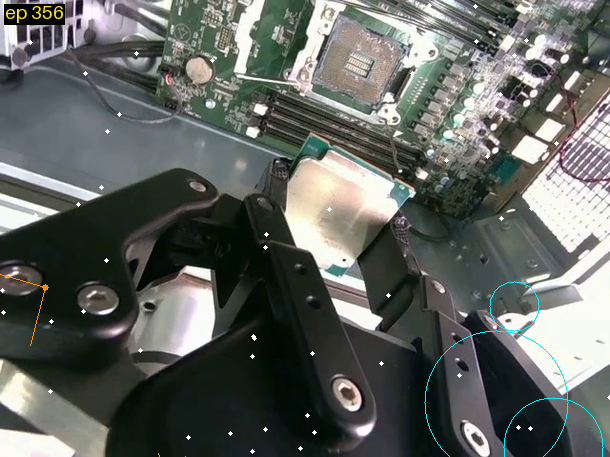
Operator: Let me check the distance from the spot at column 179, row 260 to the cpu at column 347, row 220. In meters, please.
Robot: 0.073
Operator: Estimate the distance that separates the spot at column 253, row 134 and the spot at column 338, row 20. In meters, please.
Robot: 0.105
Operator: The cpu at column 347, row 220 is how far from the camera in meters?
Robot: 0.155
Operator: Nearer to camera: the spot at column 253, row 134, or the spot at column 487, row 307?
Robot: spot at column 487, row 307
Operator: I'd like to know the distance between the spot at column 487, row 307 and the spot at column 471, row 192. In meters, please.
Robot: 0.130
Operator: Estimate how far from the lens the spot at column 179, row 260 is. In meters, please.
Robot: 0.106
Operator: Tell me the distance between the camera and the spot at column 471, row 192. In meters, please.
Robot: 0.350
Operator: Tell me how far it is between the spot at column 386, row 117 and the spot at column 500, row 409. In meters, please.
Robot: 0.252
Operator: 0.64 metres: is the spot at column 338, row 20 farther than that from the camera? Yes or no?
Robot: No
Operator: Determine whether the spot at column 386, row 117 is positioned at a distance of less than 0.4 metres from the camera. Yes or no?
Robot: Yes
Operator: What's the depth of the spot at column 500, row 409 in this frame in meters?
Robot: 0.099
